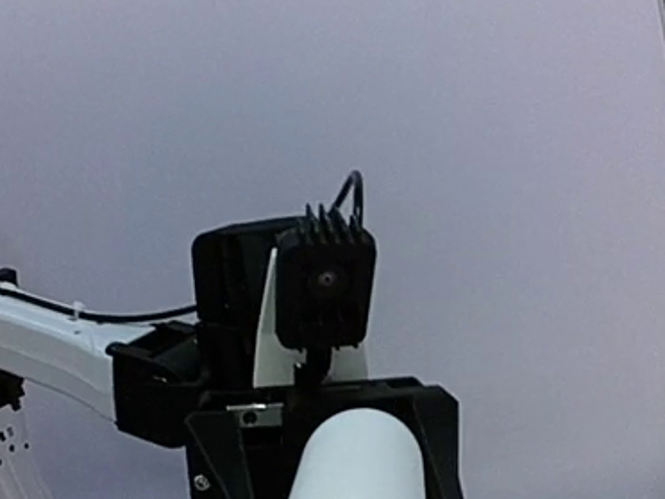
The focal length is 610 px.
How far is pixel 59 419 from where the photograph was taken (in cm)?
70.3

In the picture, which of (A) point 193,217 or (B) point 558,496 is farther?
(B) point 558,496

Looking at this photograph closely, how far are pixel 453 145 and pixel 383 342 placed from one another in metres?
0.237

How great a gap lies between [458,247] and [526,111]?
177mm

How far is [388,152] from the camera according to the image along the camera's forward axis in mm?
669

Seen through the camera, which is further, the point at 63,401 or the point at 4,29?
the point at 63,401

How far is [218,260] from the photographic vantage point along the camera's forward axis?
0.328 m

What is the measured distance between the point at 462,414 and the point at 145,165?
47.1cm

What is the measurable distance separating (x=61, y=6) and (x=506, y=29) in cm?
52.1

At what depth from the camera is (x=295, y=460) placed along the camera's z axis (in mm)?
248

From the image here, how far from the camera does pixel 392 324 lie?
0.691m

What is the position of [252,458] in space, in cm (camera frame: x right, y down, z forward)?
(-3.5, 9.0, 25.1)

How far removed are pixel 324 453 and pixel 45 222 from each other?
2.169ft

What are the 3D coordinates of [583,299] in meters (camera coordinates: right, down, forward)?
(0.304, 0.058, 0.696)

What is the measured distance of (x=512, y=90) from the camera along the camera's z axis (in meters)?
0.664

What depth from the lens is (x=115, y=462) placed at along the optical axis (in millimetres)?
712

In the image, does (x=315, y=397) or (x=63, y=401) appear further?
(x=63, y=401)

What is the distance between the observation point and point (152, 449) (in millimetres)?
709

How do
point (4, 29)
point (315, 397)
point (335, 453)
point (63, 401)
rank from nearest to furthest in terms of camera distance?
point (335, 453) → point (315, 397) → point (4, 29) → point (63, 401)

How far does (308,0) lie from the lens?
64.7cm

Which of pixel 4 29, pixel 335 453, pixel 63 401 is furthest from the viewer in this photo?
pixel 63 401

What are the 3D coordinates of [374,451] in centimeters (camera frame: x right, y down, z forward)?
(0.7, 3.4, 9.9)

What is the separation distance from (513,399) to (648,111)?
0.394 m
